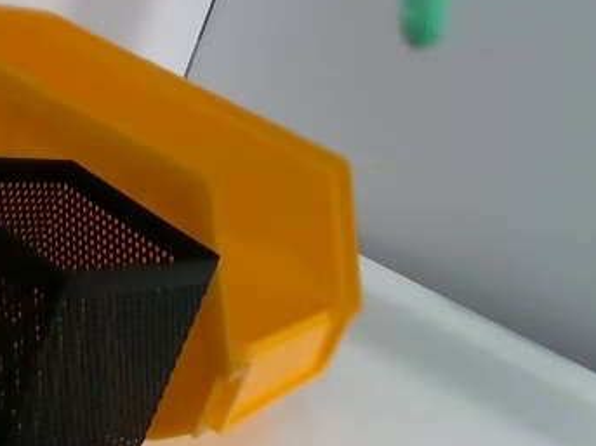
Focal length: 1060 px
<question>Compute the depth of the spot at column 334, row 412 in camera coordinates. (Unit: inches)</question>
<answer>Approx. 20.9 inches</answer>
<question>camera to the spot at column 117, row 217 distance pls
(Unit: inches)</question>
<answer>Approx. 13.7 inches</answer>
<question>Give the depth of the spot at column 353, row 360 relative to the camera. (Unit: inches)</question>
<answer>Approx. 23.9 inches</answer>
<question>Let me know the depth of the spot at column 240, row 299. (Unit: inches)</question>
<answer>Approx. 19.2 inches</answer>
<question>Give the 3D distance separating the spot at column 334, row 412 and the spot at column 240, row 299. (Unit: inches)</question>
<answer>Approx. 3.4 inches</answer>
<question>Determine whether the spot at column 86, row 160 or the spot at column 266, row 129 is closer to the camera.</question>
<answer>The spot at column 86, row 160</answer>
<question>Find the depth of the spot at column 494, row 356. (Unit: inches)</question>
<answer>Approx. 28.1 inches</answer>
